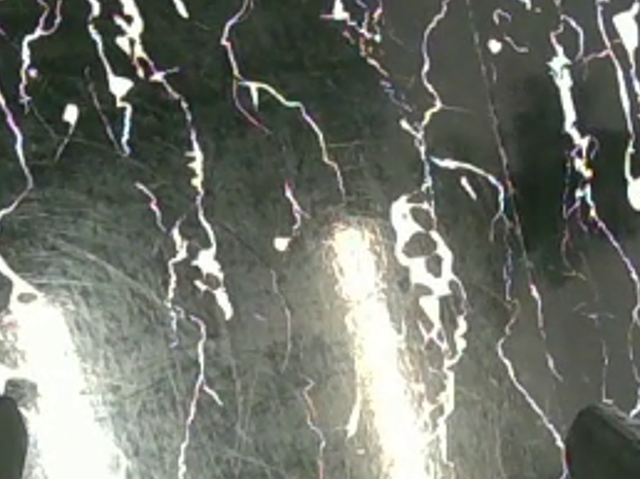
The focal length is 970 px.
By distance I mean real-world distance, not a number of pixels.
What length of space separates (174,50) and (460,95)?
12.6 cm

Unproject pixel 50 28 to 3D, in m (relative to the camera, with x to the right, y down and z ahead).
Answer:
(-0.093, -0.073, 0.338)

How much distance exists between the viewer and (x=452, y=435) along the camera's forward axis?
15.57 inches

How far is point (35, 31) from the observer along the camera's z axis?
336 mm

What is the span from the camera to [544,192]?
16.96 inches

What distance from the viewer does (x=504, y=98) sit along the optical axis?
426mm

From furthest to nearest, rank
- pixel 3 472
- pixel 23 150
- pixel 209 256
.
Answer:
pixel 209 256 > pixel 23 150 > pixel 3 472

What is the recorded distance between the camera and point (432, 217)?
40.3 cm

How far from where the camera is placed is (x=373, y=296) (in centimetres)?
38.6

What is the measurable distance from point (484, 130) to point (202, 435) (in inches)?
7.04

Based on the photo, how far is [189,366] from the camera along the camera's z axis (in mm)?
347

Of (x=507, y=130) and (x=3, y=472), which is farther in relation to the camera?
(x=507, y=130)

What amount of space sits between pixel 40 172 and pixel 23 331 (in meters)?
0.05

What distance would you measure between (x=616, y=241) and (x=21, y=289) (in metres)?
0.27

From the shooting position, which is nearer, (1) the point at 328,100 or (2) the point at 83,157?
(2) the point at 83,157

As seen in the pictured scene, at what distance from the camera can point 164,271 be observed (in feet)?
1.14

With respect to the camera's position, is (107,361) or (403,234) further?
(403,234)

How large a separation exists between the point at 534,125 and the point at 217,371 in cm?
18.3

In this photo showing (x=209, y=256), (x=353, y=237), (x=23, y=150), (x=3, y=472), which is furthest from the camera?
(x=353, y=237)

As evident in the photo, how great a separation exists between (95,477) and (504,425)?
17.6cm

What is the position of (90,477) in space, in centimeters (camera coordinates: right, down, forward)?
(-7.9, 8.2, 32.7)

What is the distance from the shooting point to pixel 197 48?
36.3cm

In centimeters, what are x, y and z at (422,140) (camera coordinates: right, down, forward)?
(4.2, -4.1, 40.4)
